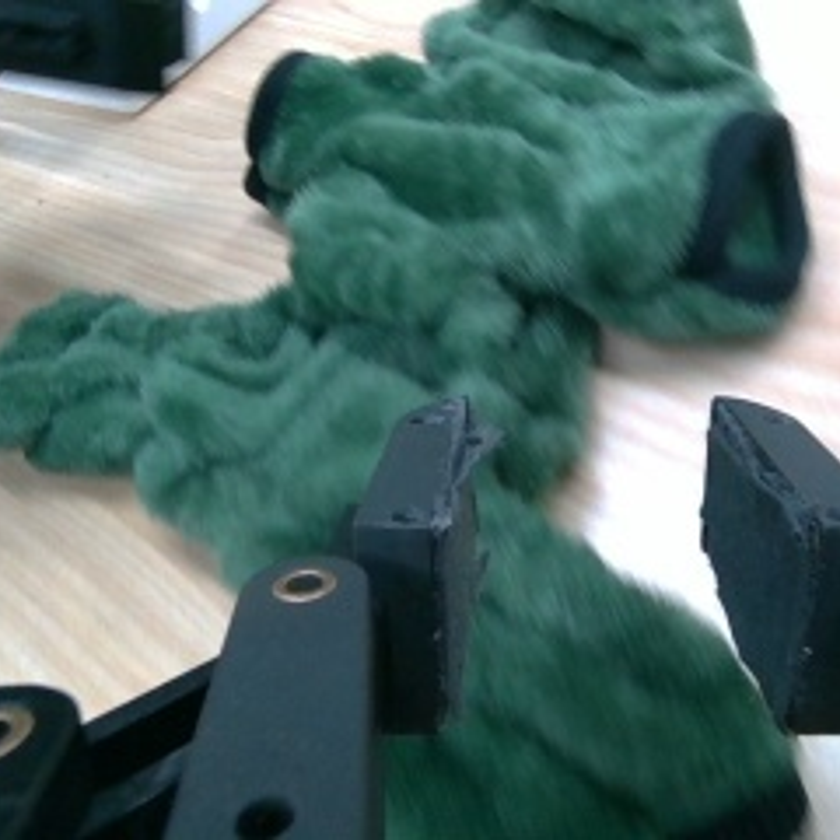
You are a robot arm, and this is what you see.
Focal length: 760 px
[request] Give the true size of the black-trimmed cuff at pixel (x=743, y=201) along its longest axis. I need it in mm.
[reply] 43 mm
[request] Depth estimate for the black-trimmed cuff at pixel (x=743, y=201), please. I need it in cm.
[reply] 17 cm
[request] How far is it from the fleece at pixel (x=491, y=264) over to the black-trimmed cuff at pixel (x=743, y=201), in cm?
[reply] 6 cm
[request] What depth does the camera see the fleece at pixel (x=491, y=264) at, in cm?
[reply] 18 cm
